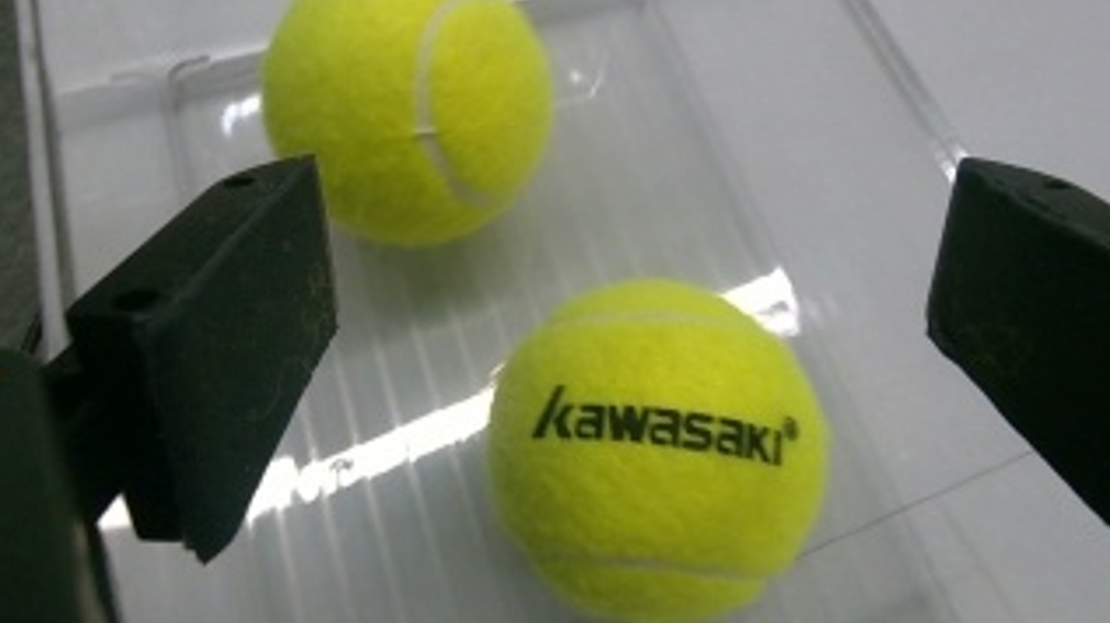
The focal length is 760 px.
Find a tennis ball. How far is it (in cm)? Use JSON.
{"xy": [660, 435], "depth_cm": 12.5}
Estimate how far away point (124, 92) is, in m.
0.209
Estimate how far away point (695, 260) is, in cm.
21.0
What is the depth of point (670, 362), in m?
0.130
